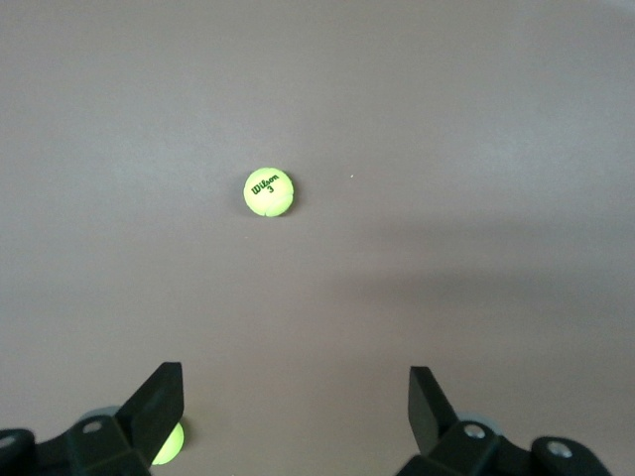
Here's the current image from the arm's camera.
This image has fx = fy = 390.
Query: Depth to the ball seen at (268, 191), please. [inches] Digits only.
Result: 20.3
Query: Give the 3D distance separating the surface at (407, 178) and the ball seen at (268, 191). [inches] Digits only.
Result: 8.3
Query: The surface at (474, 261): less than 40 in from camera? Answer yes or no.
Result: Yes.
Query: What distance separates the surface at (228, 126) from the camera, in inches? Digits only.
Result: 22.2
